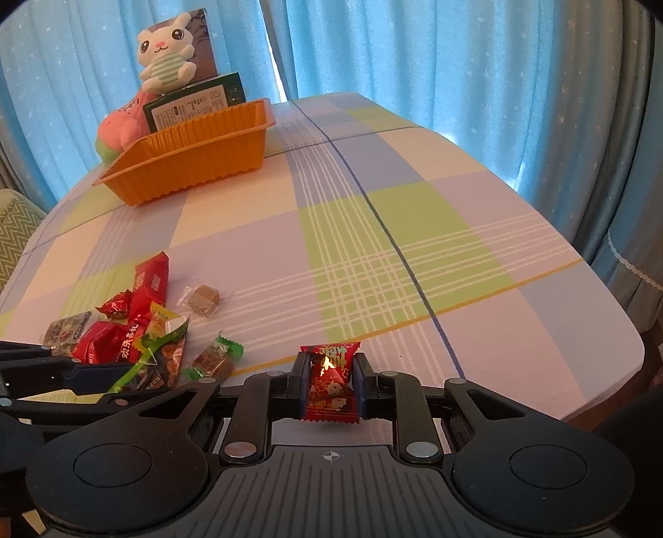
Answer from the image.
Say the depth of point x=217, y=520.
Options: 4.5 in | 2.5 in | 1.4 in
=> 1.4 in
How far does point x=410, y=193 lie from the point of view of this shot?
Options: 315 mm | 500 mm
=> 315 mm
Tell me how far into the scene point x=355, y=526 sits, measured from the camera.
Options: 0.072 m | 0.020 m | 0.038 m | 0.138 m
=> 0.038 m
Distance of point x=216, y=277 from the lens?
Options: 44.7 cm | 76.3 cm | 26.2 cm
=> 26.2 cm
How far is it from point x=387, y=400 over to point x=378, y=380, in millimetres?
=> 10 mm
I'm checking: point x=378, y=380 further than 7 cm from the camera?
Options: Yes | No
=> Yes
